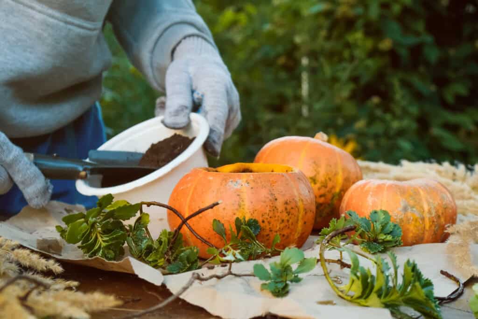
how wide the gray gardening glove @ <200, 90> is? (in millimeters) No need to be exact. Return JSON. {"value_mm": 117}
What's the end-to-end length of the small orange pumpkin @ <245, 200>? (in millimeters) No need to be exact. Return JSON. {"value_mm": 161}
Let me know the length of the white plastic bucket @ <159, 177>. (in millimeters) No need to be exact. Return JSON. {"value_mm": 173}
